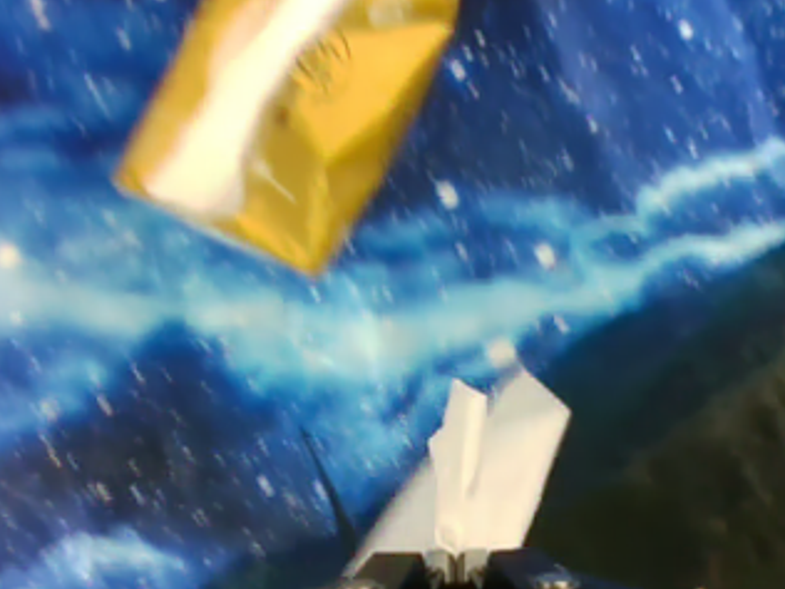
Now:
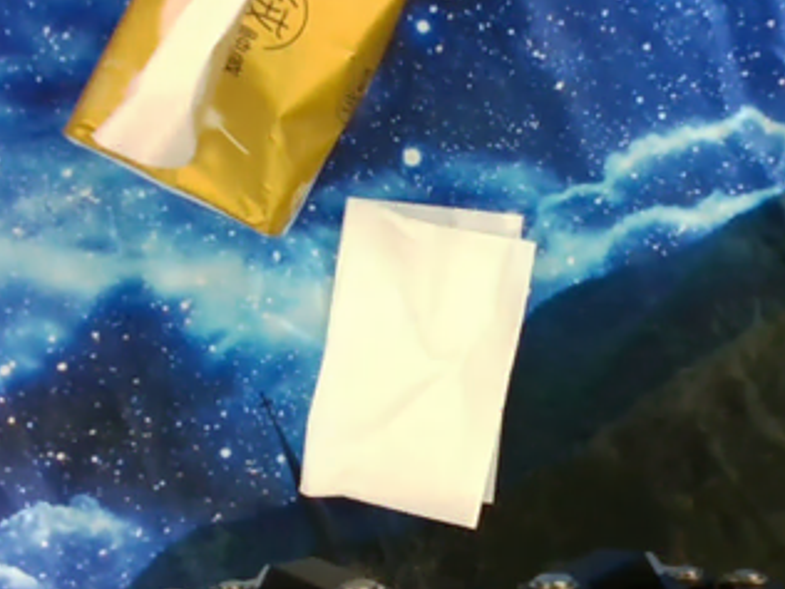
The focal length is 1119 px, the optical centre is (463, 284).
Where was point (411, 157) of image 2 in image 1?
[447, 197]
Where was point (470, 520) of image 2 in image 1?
[512, 544]
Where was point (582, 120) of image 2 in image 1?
[614, 157]
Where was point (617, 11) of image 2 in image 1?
[648, 53]
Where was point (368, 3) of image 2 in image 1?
[409, 53]
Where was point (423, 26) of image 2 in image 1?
[460, 71]
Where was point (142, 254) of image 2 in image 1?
[184, 295]
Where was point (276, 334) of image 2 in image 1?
[316, 369]
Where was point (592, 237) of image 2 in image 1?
[625, 269]
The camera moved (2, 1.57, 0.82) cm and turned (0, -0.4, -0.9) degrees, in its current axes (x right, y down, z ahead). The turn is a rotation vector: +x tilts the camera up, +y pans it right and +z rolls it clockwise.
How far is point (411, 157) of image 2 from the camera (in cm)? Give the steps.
In image 1: (447, 197)
Lens distortion: small
With the camera's turn undone = (447, 197) rotated by (0, 0.4, 0.9) degrees = (456, 197)
Shift in x = 456 - 411 = 45 px
Pixels from centre = 456 - 463 = -7 px
Depth = (focal length · move right - pixels from centre · move ahead) / shift = (1119 · 2 - (-7) · 0.82) / 45 = (2238 - (-5.74)) / 45 = 2243.74 / 45 = 49.9 cm
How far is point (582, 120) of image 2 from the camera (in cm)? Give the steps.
In image 1: (614, 157)
Lens distortion: small
With the camera's turn undone = (614, 157) rotated by (0, 0.4, 0.9) degrees = (624, 159)
Shift in x = 624 - 582 = 42 px
Pixels from centre = 624 - 463 = 161 px
Depth = (focal length · move right - pixels from centre · move ahead) / shift = (1119 · 2 - 161 · 0.82) / 42 = (2238 - 132.02) / 42 = 2105.98 / 42 = 50.1 cm
